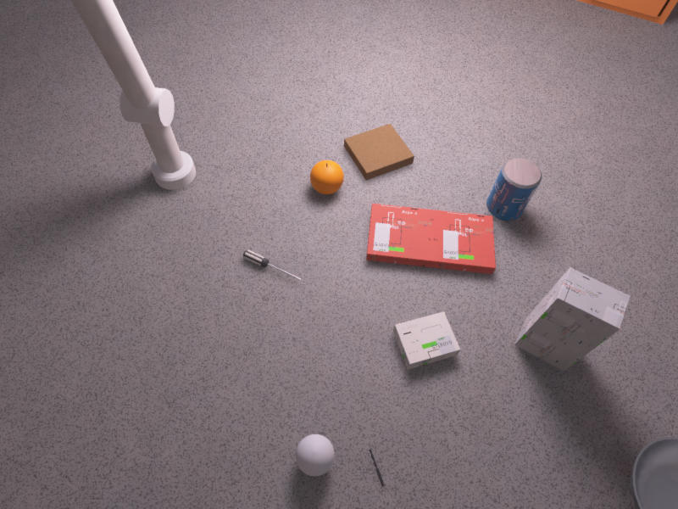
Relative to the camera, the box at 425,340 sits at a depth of 80 cm.
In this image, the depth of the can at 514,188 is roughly 88 cm.
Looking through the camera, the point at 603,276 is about 90 cm away.
